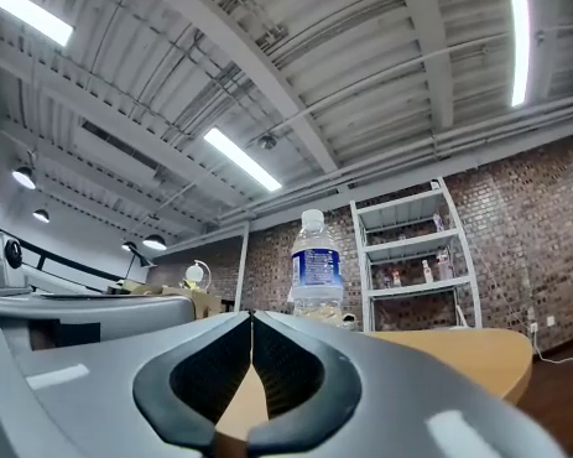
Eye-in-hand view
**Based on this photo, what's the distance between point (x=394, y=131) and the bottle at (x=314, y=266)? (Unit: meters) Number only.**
2.9

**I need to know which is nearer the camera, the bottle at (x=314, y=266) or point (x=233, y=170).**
bottle at (x=314, y=266)

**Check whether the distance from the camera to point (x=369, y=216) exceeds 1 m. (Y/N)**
Y.

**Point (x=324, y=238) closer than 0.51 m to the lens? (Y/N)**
Y.

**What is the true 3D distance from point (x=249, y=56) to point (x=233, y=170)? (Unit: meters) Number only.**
2.0

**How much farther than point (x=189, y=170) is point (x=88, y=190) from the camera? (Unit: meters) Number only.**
0.4

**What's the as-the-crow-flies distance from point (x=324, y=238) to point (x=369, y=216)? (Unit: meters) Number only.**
2.1

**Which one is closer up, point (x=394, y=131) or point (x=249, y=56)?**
point (x=249, y=56)

